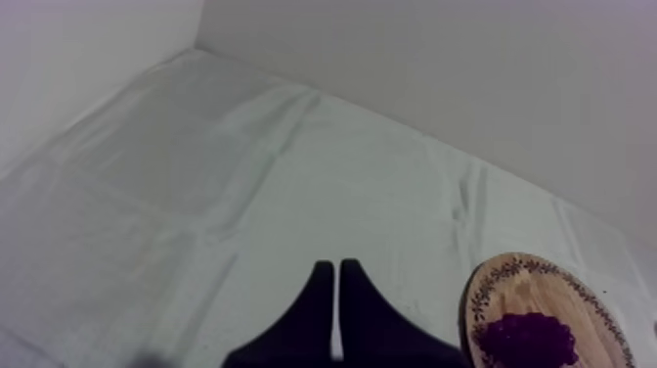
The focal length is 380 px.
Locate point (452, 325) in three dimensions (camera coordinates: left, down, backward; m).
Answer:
(-0.131, 0.146, -0.366)

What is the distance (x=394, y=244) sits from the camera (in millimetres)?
436

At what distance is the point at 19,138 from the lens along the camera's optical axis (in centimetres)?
32.2

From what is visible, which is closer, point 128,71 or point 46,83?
point 46,83

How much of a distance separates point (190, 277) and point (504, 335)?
31.4 cm

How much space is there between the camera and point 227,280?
0.323 metres

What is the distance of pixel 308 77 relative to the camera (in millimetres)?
673

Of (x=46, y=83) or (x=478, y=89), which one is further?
(x=478, y=89)

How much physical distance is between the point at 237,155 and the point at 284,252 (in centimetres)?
15.7

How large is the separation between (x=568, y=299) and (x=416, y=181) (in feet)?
0.979

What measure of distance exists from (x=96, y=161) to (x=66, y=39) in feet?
0.508

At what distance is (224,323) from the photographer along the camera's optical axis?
0.947ft

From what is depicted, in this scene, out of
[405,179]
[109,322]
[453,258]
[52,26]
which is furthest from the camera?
[405,179]

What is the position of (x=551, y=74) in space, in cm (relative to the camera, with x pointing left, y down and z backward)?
(-41.3, -20.8, -58.9)

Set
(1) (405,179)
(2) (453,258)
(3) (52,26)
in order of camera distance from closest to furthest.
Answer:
1. (3) (52,26)
2. (2) (453,258)
3. (1) (405,179)

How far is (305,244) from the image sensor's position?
389 mm

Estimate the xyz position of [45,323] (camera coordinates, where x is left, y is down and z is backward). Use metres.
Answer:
(0.224, 0.108, -0.222)

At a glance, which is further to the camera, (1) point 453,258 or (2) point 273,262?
(1) point 453,258

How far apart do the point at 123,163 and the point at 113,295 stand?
17.5cm

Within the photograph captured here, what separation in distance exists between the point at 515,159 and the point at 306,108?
0.422m

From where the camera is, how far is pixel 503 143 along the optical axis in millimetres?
677

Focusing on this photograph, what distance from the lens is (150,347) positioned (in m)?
0.248

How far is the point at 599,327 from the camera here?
1.406 ft
